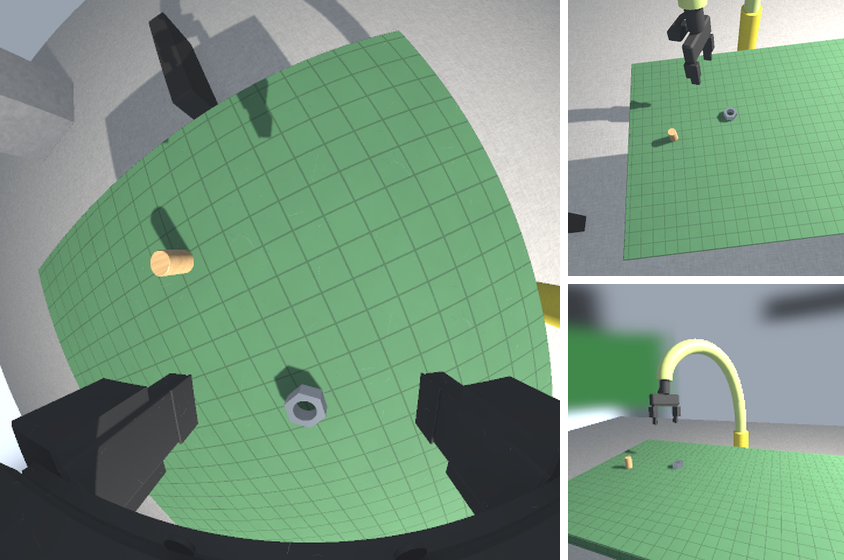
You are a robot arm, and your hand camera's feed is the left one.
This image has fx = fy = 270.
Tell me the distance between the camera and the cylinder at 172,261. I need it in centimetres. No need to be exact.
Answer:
25 centimeters
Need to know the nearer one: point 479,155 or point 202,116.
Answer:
Point 479,155
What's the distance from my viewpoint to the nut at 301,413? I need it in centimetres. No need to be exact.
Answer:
27 centimeters
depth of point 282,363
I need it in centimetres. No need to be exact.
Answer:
28 centimeters
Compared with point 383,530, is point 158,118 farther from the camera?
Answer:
Yes
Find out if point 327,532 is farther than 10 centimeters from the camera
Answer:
Yes
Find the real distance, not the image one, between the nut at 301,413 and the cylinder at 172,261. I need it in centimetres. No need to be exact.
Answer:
20 centimeters
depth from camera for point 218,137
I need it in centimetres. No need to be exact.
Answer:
27 centimeters
